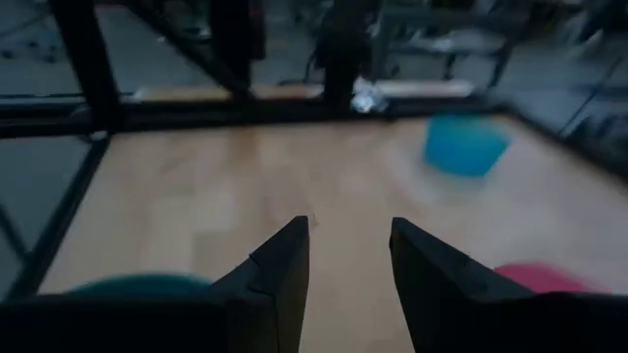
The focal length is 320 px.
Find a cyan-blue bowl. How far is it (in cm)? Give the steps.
Pixel: (465, 142)
Edges: (426, 139), (502, 152)
Span in the image = √((502 - 426)² + (152 - 139)²) = 77 px
Physical span ≈ 10.8 cm
Depth = focal length · physical span / span in the image = 320 · 10.8 / 77 = 44.9 cm
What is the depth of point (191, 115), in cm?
53.6
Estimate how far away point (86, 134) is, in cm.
48.4
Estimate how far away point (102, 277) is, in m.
0.288
